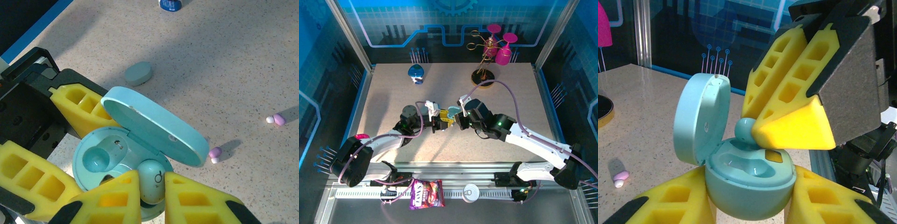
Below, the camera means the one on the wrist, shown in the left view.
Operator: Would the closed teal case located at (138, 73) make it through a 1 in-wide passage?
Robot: No.
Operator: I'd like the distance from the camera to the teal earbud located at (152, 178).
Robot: 3.4 in.
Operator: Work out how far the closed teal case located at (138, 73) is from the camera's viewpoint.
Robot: 14.9 in.
